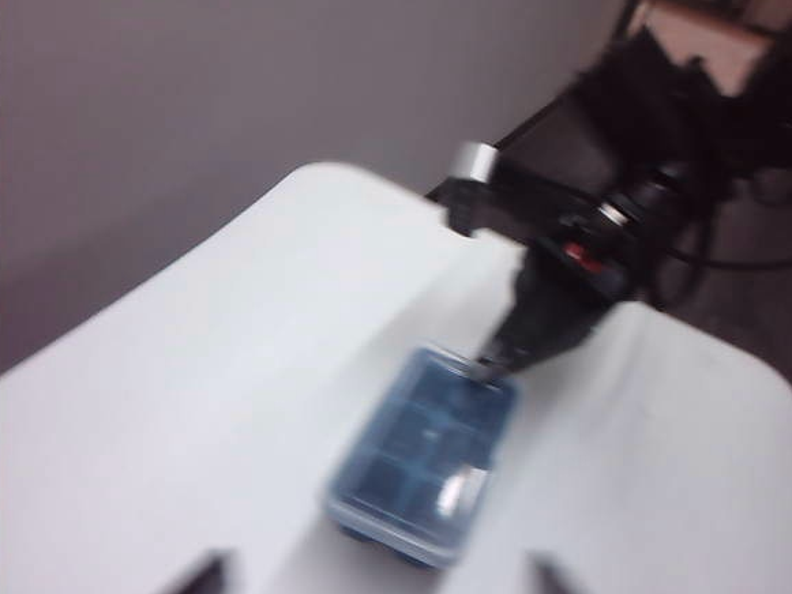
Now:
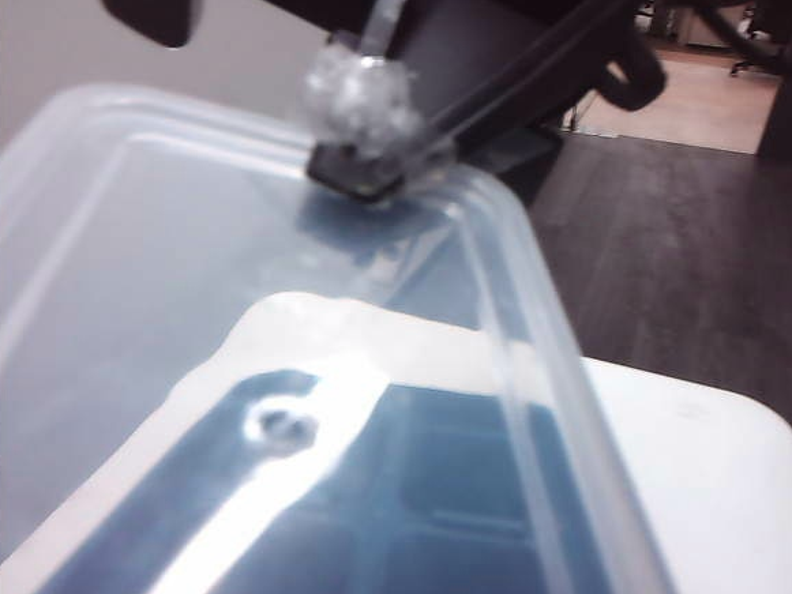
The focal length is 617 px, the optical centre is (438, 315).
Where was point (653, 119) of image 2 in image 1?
hidden
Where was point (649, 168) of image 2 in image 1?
hidden
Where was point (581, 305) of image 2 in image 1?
hidden
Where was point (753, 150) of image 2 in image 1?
hidden
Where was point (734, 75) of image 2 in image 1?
hidden
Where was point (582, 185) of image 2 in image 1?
hidden
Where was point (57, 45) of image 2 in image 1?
out of view
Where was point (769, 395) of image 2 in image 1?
hidden
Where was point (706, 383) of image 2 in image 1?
hidden
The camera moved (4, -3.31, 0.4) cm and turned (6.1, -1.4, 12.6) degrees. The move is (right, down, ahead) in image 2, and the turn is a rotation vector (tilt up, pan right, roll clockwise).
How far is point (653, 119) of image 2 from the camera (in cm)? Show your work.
In image 1: hidden, so can't triangulate
Depth by eye ≈ 323.8 cm
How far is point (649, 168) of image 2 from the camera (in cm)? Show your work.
In image 1: hidden, so can't triangulate
Depth by eye ≈ 277.7 cm
